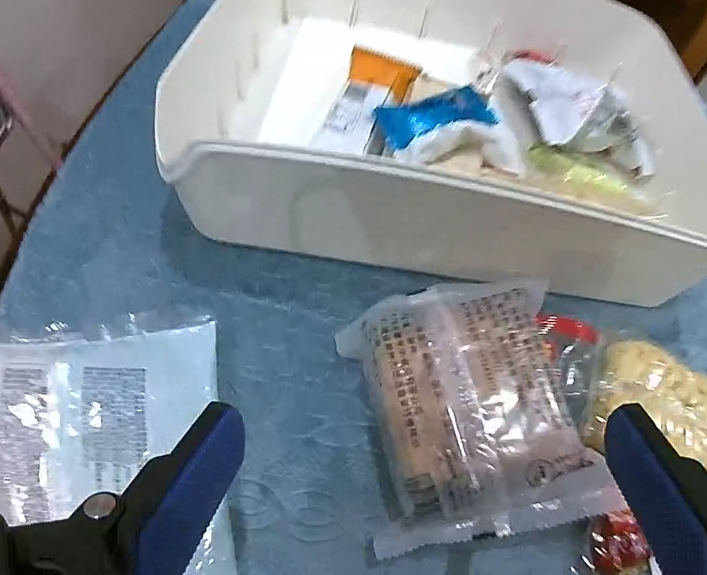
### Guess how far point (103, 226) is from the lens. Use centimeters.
25.9 cm

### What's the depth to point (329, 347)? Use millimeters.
238 mm

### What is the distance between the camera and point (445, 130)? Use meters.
0.269 m

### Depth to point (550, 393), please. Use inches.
7.0 in

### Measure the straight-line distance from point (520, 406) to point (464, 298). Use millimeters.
56 mm

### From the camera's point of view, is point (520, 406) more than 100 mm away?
yes

